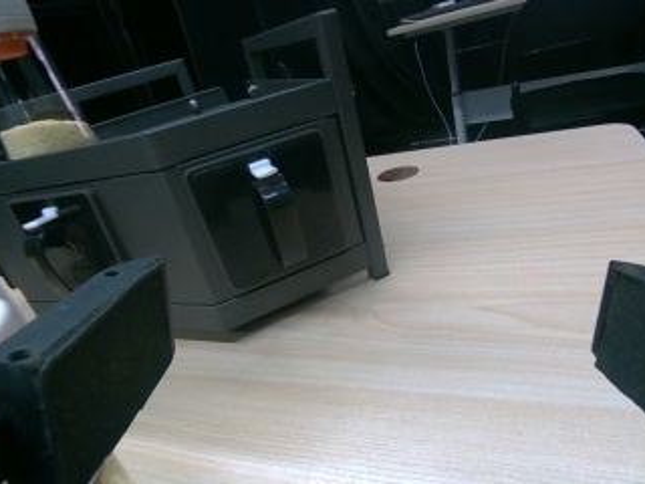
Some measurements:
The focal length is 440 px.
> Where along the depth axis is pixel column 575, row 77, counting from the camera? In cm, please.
179.8 cm
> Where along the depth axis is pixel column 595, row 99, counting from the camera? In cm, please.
136.5 cm
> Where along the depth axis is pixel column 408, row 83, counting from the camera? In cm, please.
225.4 cm
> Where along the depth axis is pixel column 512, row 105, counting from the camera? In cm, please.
152.1 cm
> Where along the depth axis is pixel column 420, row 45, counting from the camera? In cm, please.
211.6 cm
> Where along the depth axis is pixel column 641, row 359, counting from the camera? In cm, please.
7.9 cm
